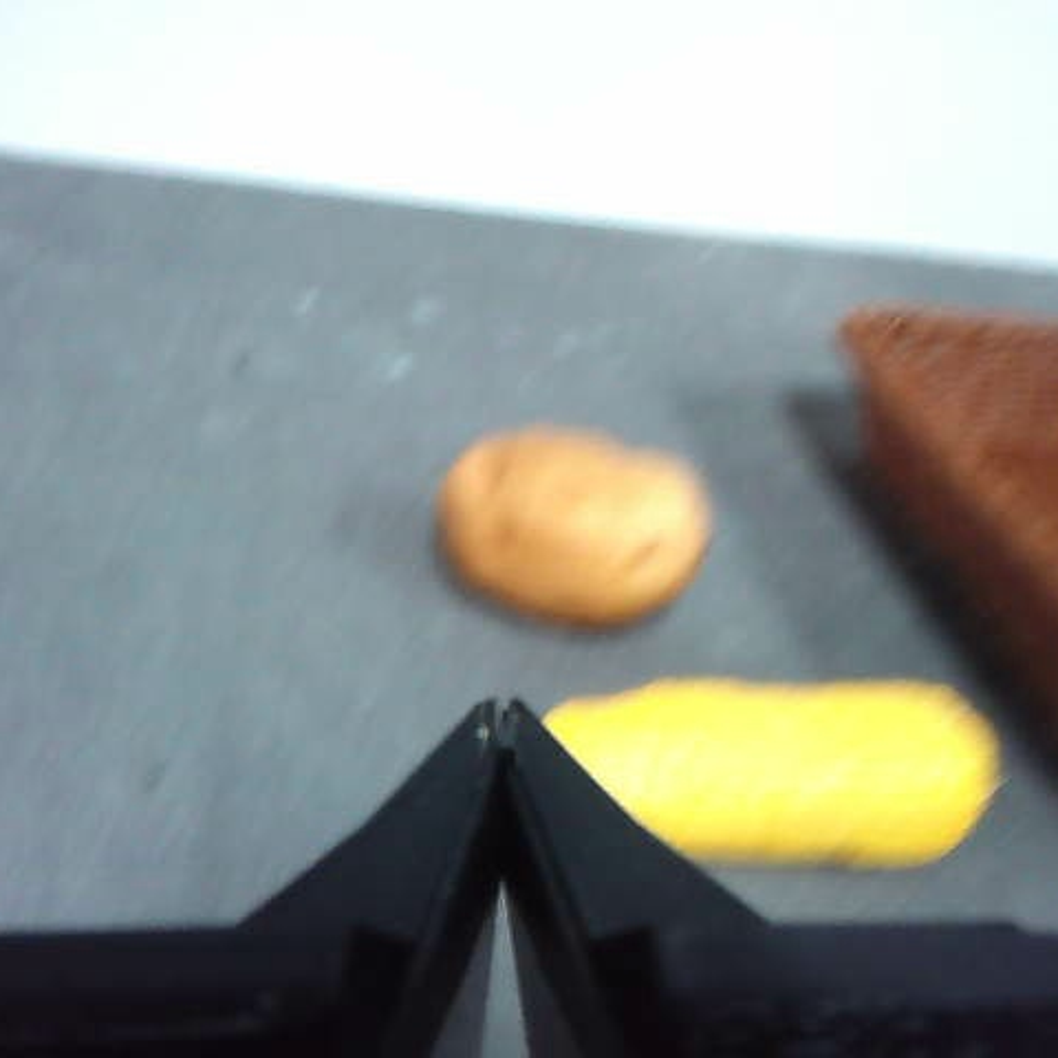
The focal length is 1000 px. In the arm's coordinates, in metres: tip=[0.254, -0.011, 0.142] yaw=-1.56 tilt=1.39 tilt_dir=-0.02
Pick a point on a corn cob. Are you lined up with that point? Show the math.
Corn cob: at (783, 768)
Spot straight below the gripper: below the picture
Error right in the picture: about 0.088 m
Error up in the picture: about 0.093 m
Picture right, in the arm's axes = (cos(yaw), sin(yaw)) = (cos(-1.56), sin(-1.56)) = (0.011, -1.000)
Picture up, in the arm's axes = (-sin(yaw), cos(yaw)) = (1.000, 0.011)
Move = error right * picture right + error up * picture up = 0.088 * (0.011, -1.000) + 0.093 * (1.000, 0.011) = (0.094, -0.087) m
Goal = tip + move = (0.254, -0.011) + (0.094, -0.087) = (0.348, -0.098) m
Length of the move = sqrt(0.094^2 + (-0.087)^2) = 0.128 m
Lined up (within 0.02 m)? 0.128 >= 0.02, so no
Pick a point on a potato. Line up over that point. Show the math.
Potato: at (571, 525)
Spot straight below the gripper: below the picture
Error right in the picture: about 0.034 m
Error up in the picture: about 0.177 m
Picture right, in the arm's axes = (cos(yaw), sin(yaw)) = (cos(-1.56), sin(-1.56)) = (0.011, -1.000)
Picture up, in the arm's axes = (-sin(yaw), cos(yaw)) = (1.000, 0.011)
Move = error right * picture right + error up * picture up = 0.034 * (0.011, -1.000) + 0.177 * (1.000, 0.011) = (0.177, -0.032) m
Goal = tip + move = (0.254, -0.011) + (0.177, -0.032) = (0.431, -0.043) m
Length of the move = sqrt(0.177^2 + (-0.032)^2) = 0.180 m
Lined up before the move (within 0.02 m)? 0.180 >= 0.02, so no
